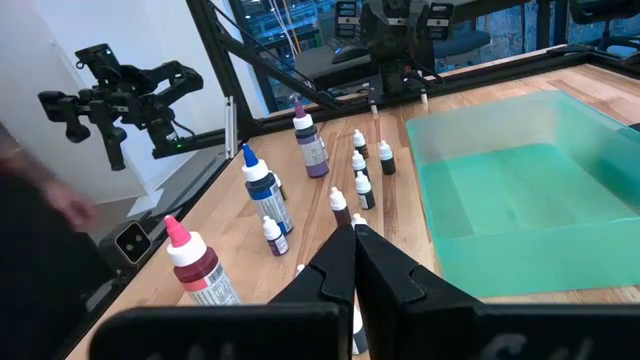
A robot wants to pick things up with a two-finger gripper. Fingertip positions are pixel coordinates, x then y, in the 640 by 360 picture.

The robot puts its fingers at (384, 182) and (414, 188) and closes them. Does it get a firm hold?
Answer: No

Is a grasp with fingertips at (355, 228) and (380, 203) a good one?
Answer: No

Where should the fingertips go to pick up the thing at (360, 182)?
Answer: [[351, 200], [381, 193]]

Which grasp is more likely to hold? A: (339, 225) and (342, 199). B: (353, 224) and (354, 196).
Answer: A

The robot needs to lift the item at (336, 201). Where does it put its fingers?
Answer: [[334, 228], [346, 197]]

